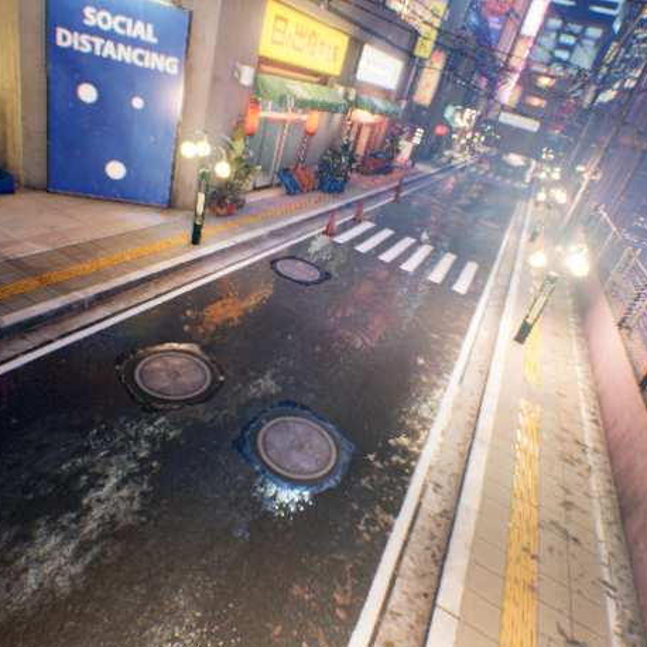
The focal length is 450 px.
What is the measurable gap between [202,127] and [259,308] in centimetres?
512

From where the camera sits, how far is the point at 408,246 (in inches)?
578

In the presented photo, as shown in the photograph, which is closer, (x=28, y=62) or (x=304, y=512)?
(x=304, y=512)

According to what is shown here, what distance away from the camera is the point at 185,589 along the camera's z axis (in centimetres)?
420

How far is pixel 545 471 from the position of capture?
658 centimetres

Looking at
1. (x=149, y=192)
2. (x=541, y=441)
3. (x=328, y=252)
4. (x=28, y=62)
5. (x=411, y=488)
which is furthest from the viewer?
(x=328, y=252)

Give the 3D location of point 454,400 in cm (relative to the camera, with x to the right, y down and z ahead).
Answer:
(222, 128, 785)

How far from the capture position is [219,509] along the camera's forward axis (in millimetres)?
4945

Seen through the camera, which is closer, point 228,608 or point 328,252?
point 228,608

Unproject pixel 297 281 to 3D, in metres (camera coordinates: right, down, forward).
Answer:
(-0.60, -0.98, 10.21)

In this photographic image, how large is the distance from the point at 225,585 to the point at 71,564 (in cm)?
137

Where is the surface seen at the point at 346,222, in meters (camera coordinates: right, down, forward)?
(0.79, -3.49, 15.20)

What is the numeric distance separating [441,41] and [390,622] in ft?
118

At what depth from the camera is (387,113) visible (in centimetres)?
1988

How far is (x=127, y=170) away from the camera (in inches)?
410

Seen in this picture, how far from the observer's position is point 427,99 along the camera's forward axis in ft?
96.9

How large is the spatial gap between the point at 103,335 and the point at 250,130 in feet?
25.9

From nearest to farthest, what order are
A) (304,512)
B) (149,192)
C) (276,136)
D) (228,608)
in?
(228,608)
(304,512)
(149,192)
(276,136)

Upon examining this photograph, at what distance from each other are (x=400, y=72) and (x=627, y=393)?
768 inches

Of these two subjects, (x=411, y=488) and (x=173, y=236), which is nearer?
(x=411, y=488)

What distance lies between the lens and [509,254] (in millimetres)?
16982

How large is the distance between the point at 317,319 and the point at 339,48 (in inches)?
446

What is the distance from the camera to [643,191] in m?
56.2
